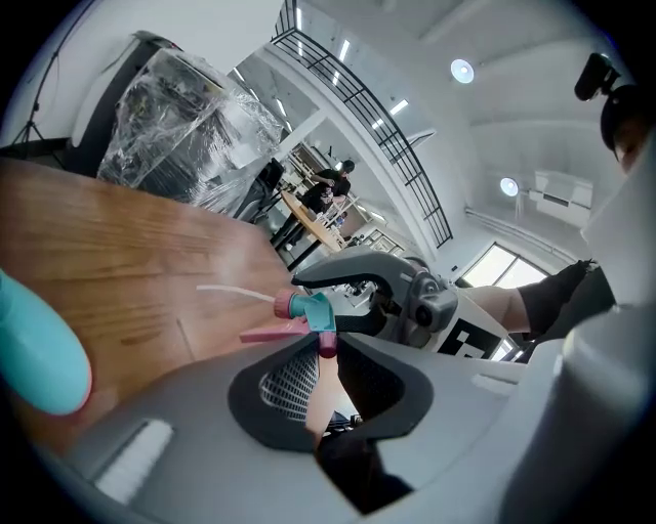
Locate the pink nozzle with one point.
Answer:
[326, 344]

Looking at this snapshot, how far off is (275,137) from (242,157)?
19.3cm

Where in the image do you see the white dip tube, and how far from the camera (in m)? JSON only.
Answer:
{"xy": [233, 290], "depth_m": 0.287}

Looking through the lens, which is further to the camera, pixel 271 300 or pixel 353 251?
pixel 271 300

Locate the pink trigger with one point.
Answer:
(270, 333)

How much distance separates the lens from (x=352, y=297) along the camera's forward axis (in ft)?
10.801

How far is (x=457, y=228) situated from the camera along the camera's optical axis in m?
4.139

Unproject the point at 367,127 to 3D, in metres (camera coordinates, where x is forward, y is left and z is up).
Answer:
(3.135, -1.003, 3.291)

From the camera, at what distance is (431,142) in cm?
317.0

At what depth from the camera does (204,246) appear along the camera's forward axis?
0.948 ft

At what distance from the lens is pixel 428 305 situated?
10.7 cm

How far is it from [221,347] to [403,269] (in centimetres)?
26.9

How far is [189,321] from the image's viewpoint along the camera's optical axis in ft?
0.567

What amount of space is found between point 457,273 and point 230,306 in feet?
16.343

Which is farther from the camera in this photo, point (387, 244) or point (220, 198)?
point (387, 244)

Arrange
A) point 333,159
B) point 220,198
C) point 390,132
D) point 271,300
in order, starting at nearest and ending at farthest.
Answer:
1. point 271,300
2. point 220,198
3. point 390,132
4. point 333,159

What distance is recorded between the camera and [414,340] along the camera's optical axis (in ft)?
0.385

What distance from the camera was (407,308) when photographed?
12.3 centimetres

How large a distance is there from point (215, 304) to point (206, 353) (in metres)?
0.090

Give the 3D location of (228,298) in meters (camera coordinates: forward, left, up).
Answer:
(0.264, 0.192, -0.078)

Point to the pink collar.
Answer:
[283,302]
